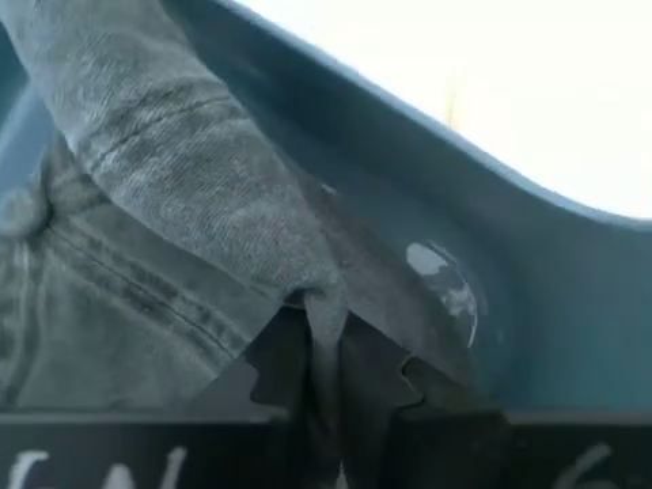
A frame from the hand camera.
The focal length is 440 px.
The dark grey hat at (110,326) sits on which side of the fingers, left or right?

Left.

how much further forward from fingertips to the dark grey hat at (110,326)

Around 3.3 centimetres to go.

